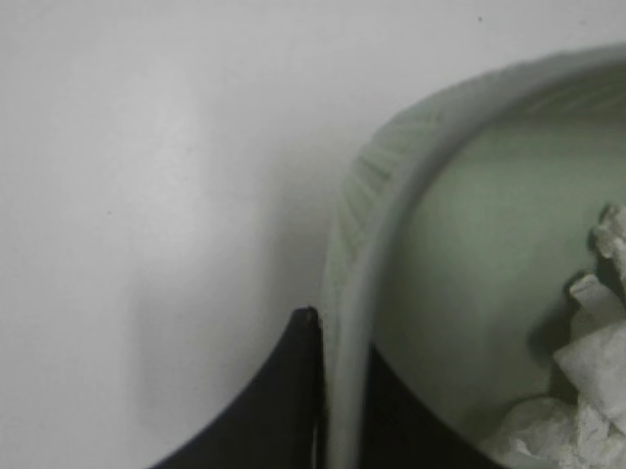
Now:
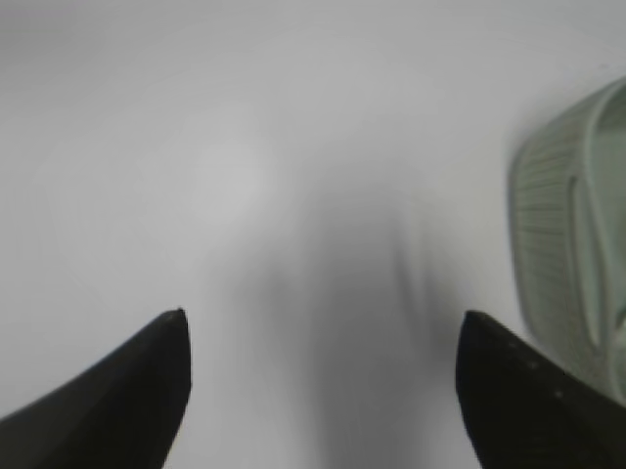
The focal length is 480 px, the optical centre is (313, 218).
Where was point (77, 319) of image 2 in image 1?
out of view
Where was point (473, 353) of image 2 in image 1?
on the gripper
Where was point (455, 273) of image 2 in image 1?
[285, 295]
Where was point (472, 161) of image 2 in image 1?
[325, 140]
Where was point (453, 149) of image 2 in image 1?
[298, 120]
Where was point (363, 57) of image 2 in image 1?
out of view
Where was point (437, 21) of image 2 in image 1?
out of view
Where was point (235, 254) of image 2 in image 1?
out of view
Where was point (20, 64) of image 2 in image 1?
out of view
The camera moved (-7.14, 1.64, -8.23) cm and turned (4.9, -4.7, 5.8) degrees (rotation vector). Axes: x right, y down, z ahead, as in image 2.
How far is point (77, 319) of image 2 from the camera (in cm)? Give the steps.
Match in image 1: out of view, so can't triangulate
Estimated depth ~ 25.5 cm
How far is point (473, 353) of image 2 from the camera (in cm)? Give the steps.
Match in image 1: it moves with the camera, so can't triangulate
Estimated depth ~ 10.8 cm
